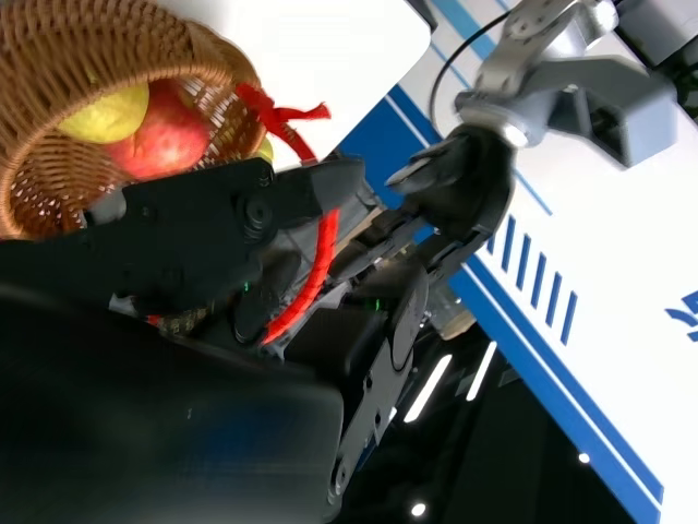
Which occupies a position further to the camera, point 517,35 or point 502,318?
point 502,318

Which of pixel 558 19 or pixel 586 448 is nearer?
pixel 558 19

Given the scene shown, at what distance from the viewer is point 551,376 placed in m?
1.01

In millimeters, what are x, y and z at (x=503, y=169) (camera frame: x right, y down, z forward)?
(116, -73, 329)

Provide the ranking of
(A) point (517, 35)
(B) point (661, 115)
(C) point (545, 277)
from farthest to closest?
(C) point (545, 277) > (A) point (517, 35) > (B) point (661, 115)

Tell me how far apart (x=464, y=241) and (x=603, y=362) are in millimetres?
790

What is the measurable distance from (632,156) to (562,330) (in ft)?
2.60

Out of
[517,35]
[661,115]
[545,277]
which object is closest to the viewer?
[661,115]

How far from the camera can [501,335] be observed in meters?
1.03

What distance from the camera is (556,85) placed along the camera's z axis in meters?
0.28

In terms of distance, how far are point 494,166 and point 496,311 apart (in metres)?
0.75

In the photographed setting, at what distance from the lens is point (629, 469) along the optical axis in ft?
3.29

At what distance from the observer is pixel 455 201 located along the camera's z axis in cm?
33.8

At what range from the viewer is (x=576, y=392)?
99.1cm

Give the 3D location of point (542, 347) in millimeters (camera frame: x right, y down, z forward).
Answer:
(441, 191, 991)

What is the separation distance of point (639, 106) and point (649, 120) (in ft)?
0.04

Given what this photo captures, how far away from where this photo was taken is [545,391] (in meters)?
1.03

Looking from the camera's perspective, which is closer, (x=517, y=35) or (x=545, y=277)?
(x=517, y=35)

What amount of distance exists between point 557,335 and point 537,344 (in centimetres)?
5.3

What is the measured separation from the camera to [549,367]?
1.00 meters

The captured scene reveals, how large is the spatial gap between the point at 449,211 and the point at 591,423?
0.92 m

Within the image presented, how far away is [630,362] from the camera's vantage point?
2.965 feet

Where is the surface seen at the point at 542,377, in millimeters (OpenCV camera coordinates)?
(455, 267, 1021)
